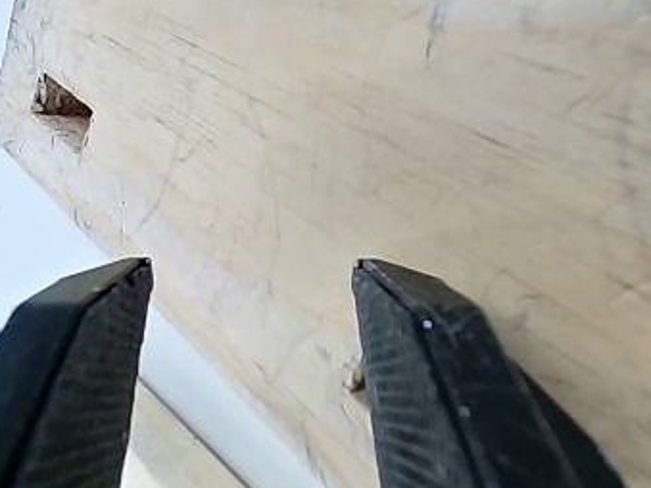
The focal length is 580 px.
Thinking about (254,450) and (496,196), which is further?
(254,450)

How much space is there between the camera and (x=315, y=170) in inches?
4.40

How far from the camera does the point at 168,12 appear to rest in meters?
0.136

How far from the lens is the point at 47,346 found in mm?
64

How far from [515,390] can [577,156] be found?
3.9 centimetres

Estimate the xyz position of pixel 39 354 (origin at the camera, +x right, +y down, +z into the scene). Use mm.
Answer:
(-33, 13, 63)

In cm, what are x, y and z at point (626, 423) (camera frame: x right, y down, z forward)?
(4.1, 2.5, 8.5)

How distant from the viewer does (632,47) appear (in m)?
0.083

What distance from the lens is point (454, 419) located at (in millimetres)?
61

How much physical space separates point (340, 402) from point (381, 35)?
67 millimetres

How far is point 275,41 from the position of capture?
0.117m

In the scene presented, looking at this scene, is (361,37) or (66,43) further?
(66,43)

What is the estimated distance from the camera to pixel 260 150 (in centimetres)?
11.9

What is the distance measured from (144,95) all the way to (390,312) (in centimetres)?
9.2

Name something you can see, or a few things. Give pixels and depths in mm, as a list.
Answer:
- seat board (573, 47): 87 mm

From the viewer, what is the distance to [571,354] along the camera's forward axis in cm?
8.7

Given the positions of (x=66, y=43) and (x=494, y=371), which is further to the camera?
(x=66, y=43)

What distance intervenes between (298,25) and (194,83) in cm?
3.0
